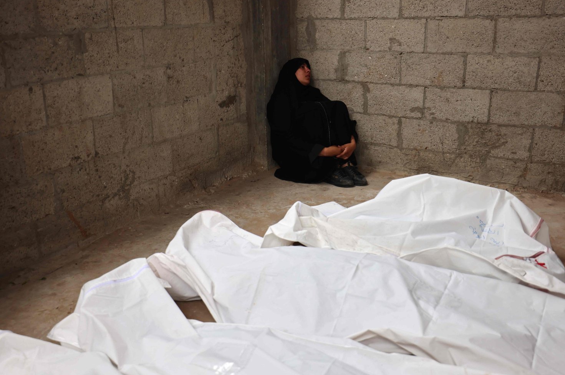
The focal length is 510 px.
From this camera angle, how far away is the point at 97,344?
5.71ft

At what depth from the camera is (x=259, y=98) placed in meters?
4.37

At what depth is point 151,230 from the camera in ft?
10.7

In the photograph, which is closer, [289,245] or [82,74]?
[289,245]

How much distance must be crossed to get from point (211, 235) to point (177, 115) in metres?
1.44

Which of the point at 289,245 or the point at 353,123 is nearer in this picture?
the point at 289,245

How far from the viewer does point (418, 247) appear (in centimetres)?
226

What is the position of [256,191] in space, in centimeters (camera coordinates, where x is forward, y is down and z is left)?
(401, 3, 20)

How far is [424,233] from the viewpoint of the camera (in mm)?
2303

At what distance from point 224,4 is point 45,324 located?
269cm

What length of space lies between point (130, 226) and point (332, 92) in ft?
7.01

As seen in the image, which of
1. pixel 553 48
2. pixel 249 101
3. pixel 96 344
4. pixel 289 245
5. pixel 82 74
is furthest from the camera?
pixel 249 101

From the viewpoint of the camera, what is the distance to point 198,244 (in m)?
2.37

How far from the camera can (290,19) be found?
4.46 metres

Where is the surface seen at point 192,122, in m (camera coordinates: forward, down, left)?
(3.80, -0.48, 0.67)

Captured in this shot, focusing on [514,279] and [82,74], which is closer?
[514,279]

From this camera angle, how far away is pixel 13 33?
2543mm

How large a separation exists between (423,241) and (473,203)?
395mm

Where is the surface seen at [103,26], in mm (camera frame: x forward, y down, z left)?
(3006, -950, 1055)

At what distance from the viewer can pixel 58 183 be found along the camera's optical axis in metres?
2.86

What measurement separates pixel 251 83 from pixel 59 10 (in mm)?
1863

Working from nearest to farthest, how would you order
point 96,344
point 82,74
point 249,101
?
point 96,344 → point 82,74 → point 249,101

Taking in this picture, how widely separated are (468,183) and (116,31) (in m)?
2.21
